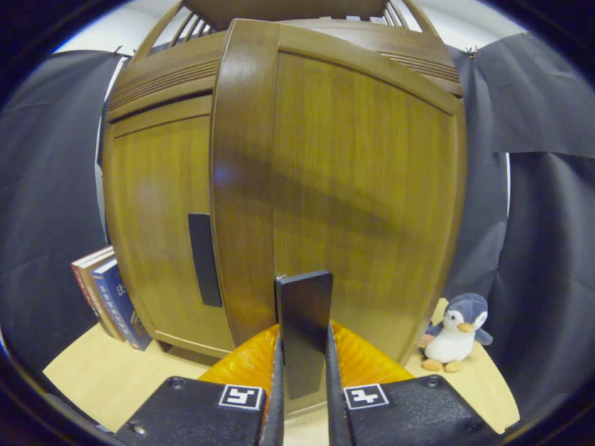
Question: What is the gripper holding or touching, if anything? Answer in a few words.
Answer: A dark cabinet door handle

Question: Please give distance of point x=197, y=152 from the small penguin toy @ x=452, y=331.
Answer: Estimated: 59.5 centimeters.

Question: Compared with point x=166, y=312, is point x=148, y=199 farther from the camera?
Answer: No

Question: What's nearer the camera in this picture, point x=237, y=274 or point x=197, y=152?
Answer: Point x=237, y=274, by the look of it.

Question: Camera-to-small penguin toy @ x=452, y=331 range?
Answer: Around 34.6 centimeters.

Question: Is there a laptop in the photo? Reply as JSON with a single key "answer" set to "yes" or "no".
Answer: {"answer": "no"}

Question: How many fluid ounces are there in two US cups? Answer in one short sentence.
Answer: Two US cups hold 16 US fluid ounces.

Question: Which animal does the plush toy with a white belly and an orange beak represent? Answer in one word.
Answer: Penguin

